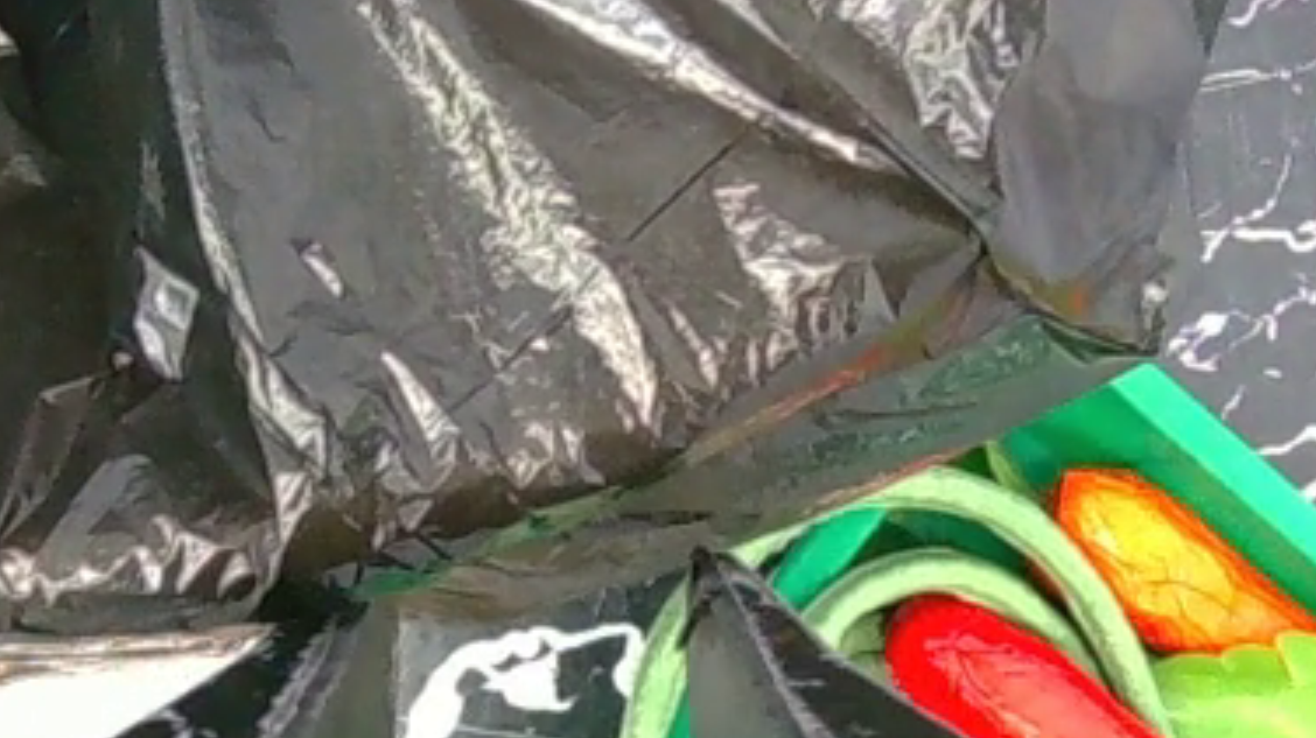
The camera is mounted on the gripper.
To reach the orange vegetable, which way would the red pepper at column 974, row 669 need to slide across the image, right or left?
right
How does the bag at column 141, row 92 compare with the orange vegetable in distance from the camera? Answer closer or farther.
closer
Would a person carrying the orange vegetable over to the bag at column 141, row 92 have to move it toward the right or the left side of the photo?
left
If the robot picked up the red pepper and set it down at the bag at column 141, row 92, would the object move farther from the camera or closer to the camera?
closer
Is the orange vegetable thinner than 3in in width?
yes
To bring the orange vegetable over to the bag at column 141, row 92, does the robot need to move it down or up in the image?
up
Up or down: where is the bag at column 141, row 92 in the image relative to the red pepper?
up
